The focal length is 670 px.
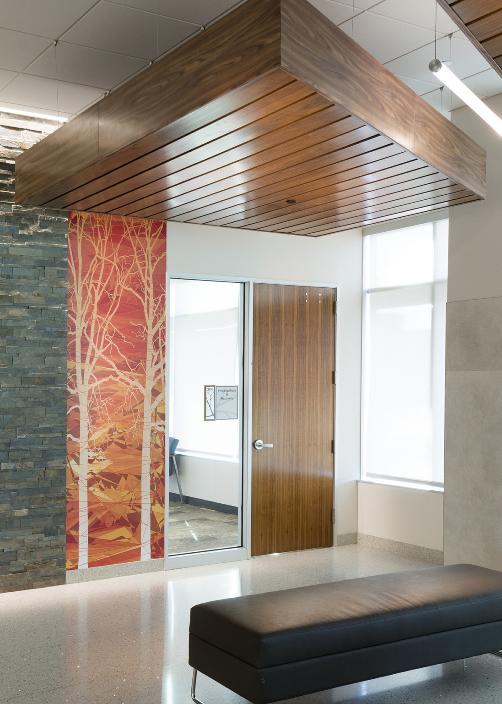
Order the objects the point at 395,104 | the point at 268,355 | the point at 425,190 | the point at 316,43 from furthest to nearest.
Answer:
the point at 268,355 → the point at 425,190 → the point at 395,104 → the point at 316,43

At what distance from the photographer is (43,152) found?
176 inches

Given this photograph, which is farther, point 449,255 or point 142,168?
point 449,255

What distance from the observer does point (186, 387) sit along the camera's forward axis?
20.2 feet

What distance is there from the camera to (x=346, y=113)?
3023 mm

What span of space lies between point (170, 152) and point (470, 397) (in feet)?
9.21

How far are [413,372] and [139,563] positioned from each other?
10.3ft

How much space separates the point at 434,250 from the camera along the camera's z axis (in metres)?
6.45

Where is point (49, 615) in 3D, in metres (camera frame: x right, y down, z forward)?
(-1.43, 1.86, 4.73)

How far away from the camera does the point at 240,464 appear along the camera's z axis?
20.9ft

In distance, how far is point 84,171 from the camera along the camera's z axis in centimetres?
401

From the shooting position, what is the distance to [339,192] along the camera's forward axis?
443 cm

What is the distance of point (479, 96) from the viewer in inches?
198

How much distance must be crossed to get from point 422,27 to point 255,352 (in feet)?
10.7

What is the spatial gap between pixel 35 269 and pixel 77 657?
2.95 metres

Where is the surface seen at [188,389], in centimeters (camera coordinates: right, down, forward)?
(-58, 35, 615)

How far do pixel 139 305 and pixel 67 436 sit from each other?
4.24 feet

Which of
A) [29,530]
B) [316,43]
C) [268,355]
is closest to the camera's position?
[316,43]

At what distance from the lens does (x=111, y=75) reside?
4.63m

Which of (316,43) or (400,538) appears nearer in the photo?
(316,43)

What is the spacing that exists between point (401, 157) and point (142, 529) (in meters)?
3.83

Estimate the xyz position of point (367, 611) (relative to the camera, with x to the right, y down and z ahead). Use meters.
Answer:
(0.57, 1.25, 3.23)

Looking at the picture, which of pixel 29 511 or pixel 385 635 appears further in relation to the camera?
pixel 29 511
